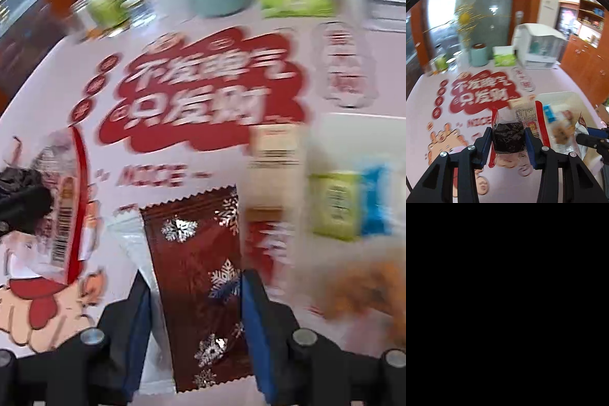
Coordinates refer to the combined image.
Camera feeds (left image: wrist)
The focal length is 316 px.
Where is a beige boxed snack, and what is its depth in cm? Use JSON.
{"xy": [273, 160], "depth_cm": 33.8}
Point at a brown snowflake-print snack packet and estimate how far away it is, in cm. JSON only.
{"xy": [195, 279], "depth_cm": 11.1}
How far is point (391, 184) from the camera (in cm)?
26.1
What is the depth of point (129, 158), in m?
0.426
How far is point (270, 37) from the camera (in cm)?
47.9
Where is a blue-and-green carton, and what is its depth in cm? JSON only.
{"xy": [347, 201], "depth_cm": 28.1}
